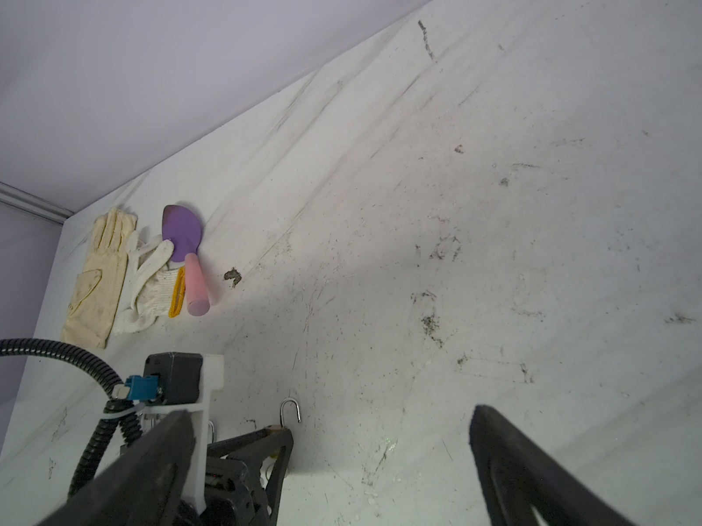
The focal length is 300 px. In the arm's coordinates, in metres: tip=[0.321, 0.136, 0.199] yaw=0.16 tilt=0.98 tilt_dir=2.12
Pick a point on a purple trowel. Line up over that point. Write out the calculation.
Purple trowel: pixel (182, 227)
Where the gripper would land: (433, 402)
Offset right in the image ≈ -0.338 m
Offset up in the image ≈ 0.227 m
Image right, in the arm's axes = (cos(yaw), sin(yaw)) = (cos(0.16), sin(0.16)) = (0.987, 0.159)
Image up, in the arm's axes = (-sin(yaw), cos(yaw)) = (-0.159, 0.987)
Move = offset right * image right + offset up * image up = -0.338 * (0.987, 0.159) + 0.227 * (-0.159, 0.987) = (-0.370, 0.170) m
Target = tip + move = (0.321, 0.136) + (-0.370, 0.170) = (-0.049, 0.306) m
Distance to move = sqrt((-0.370)^2 + 0.170^2) = 0.407 m
Lined up before moving (within 0.02 m)? 0.407 >= 0.02, so no
